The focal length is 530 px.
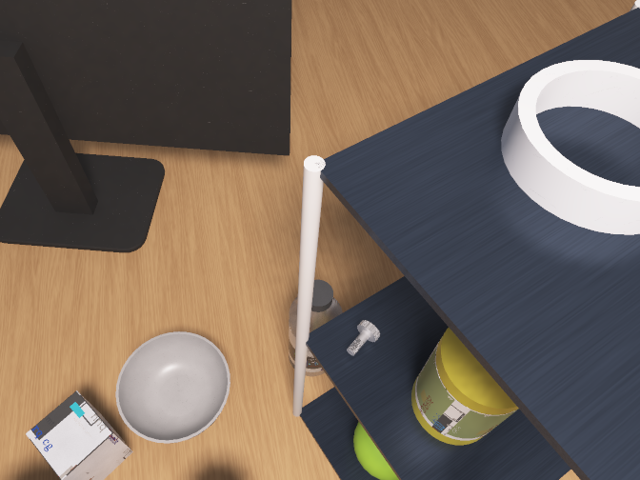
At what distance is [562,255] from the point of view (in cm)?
24.2

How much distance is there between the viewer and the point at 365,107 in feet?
3.01

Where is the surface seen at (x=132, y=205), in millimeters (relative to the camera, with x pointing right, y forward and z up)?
(-272, 765, 51)

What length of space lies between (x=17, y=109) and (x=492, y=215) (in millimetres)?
554

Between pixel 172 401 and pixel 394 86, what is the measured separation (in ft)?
2.11

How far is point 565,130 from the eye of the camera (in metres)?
0.29

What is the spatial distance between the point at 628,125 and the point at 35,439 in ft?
1.82

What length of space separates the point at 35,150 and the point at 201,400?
367 millimetres

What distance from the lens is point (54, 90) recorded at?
59.5 cm

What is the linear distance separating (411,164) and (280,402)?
440mm

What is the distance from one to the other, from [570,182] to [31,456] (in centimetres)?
61.1

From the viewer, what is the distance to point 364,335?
43.2 centimetres

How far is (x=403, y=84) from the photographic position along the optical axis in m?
0.95

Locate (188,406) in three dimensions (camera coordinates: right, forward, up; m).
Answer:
(-0.154, 0.618, -0.194)

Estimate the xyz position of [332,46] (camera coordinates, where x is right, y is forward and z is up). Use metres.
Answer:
(0.024, 1.004, 0.364)

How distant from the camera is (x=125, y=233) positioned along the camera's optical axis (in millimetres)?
737

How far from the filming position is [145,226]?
74.6 centimetres

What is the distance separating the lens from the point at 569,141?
28.1 centimetres
